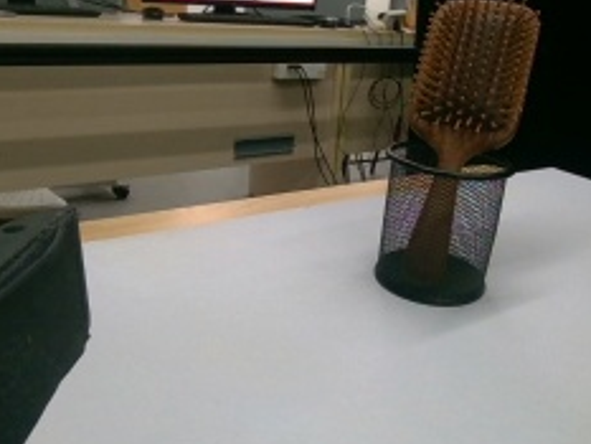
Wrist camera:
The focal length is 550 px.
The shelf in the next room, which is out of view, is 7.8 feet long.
Quick check: how far is the point at (313, 430) from the hairbrush at (465, 79)?
Best guess: 0.3 metres.

Of the wooden desk at (128, 117) and the point at (292, 16), which is a longer way from the camera?
It would be the point at (292, 16).

Depth check: which is nearer the camera, the point at (561, 305) or the point at (173, 39)?
the point at (561, 305)

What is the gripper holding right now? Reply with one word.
Nothing

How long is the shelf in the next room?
7.8 feet

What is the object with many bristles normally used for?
Brushing and detangling hair

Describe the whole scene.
A brown paddle hairbrush stands handle-down in a black mesh cup on a white surface with a light wood edge. A dark object juts in from the left side. Behind the table is another desk with computer equipment on it and cables hanging below.

Less than 0.8 metres between the lens and the hairbrush at (465, 79)? Answer yes or no.
yes

